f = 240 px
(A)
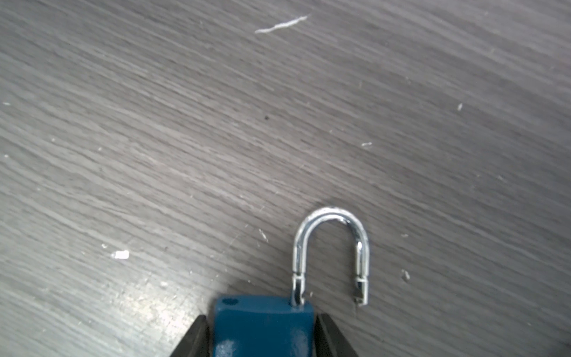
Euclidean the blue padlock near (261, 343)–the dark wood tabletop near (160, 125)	0.09 m
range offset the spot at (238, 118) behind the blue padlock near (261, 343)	0.02 m
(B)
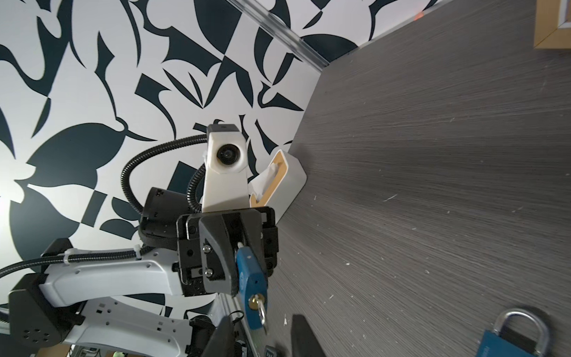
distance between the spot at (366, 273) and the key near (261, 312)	0.25 m
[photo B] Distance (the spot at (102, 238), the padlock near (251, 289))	0.71 m
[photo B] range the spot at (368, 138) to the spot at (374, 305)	0.28 m
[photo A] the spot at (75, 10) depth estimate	0.10 m
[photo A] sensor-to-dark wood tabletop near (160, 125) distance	0.10 m
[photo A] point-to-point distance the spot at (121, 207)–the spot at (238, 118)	0.06 m
